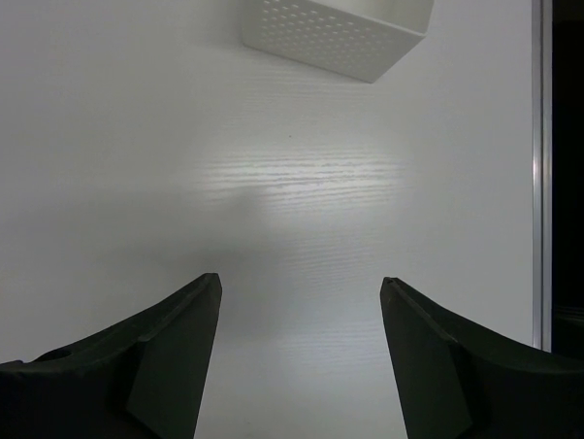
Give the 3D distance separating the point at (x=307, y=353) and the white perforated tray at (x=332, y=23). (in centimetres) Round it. Approx. 27 cm.
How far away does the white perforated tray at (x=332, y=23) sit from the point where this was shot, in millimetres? Approx. 248 mm.
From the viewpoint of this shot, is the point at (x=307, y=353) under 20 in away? Yes.
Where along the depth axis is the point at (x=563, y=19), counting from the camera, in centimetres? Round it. Approx. 35 cm.
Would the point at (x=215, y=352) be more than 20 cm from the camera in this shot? Yes.
